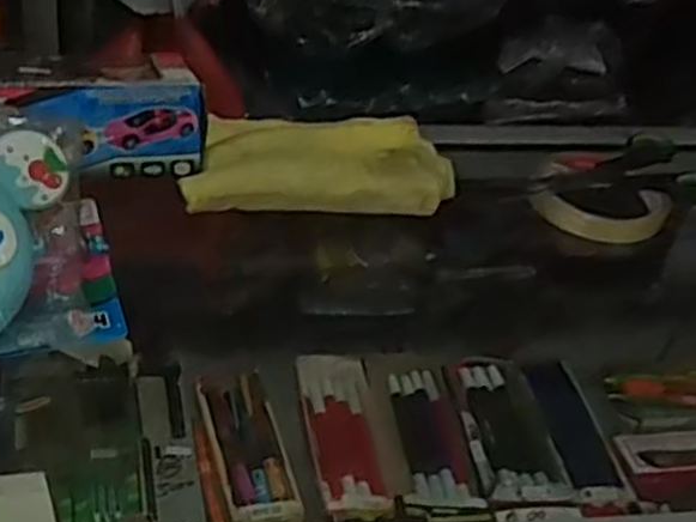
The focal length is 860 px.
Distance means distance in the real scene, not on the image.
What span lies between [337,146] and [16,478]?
0.300m

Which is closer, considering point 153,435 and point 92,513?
point 92,513

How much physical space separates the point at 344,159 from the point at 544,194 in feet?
0.475

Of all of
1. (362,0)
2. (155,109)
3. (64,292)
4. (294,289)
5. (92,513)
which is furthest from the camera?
(294,289)

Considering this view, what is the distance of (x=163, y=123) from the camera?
507 millimetres

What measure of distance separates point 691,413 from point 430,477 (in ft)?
0.761

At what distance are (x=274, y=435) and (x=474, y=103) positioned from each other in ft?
3.027

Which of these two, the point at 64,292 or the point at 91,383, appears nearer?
the point at 64,292

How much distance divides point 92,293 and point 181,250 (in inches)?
44.57

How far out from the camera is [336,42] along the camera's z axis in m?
1.277

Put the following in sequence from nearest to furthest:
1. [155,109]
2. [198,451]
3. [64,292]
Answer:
[64,292], [155,109], [198,451]

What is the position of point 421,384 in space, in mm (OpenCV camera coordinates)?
(60, 107, 749)

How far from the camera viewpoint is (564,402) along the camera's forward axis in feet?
2.452

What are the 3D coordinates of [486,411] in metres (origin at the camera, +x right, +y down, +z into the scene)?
(0.114, 0.128, 0.744)

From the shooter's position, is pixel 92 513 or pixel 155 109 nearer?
pixel 155 109

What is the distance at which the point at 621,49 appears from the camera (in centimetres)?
139.6

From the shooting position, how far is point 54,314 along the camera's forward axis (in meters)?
0.431

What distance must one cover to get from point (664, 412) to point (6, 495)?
538 mm

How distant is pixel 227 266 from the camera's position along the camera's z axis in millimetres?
1630

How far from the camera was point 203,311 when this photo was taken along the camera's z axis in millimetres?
1652

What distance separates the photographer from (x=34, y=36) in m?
1.062

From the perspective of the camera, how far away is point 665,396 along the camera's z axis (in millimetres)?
782

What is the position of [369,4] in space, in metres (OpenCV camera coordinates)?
(0.024, -0.355, 1.247)
